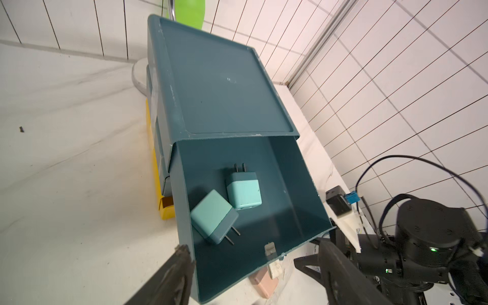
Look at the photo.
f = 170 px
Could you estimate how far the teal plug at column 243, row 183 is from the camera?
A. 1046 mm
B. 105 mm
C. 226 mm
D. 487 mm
C.
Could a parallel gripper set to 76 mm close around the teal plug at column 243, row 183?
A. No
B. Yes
B.
